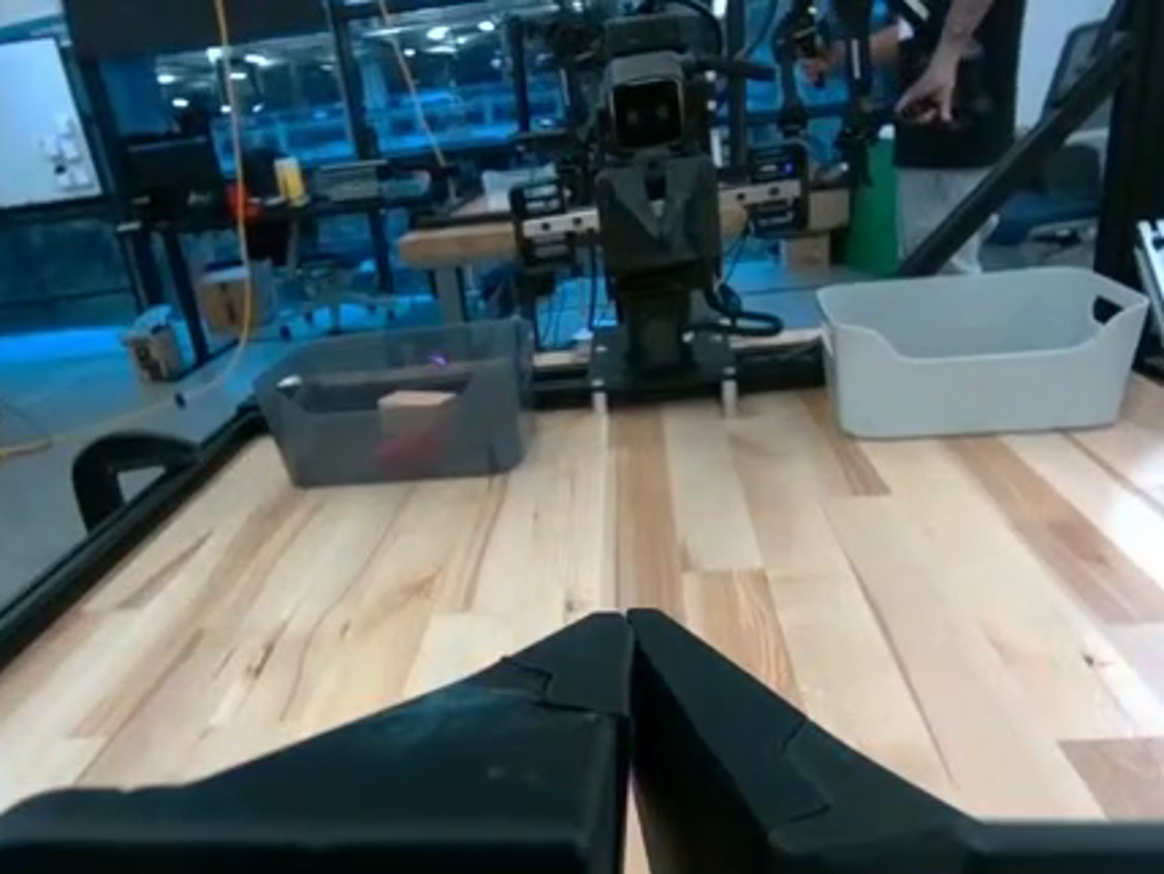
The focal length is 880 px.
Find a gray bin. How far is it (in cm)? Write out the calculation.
Location: (394, 405)
Opposite edges: (266, 418), (526, 394)
Size in the image = sqrt((526 - 266)**2 + (418 - 394)**2) = 261 px
Actual size ~ 19.1 cm
Depth = focal length * actual size / size in the image = 880 * 19.1 / 261 = 64.4 cm
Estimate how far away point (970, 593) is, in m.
0.43
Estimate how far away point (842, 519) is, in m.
0.51
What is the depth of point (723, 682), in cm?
8.3
